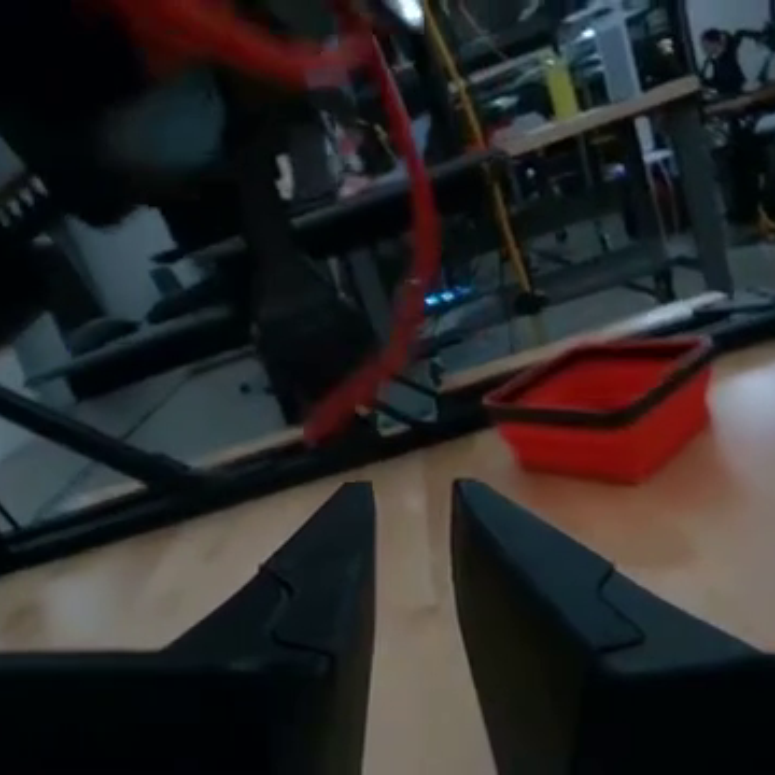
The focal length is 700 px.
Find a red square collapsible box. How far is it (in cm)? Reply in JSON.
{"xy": [599, 412], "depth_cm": 40.2}
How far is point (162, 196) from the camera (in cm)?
15.4
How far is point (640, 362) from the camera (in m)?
0.490
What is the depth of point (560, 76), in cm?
253.1
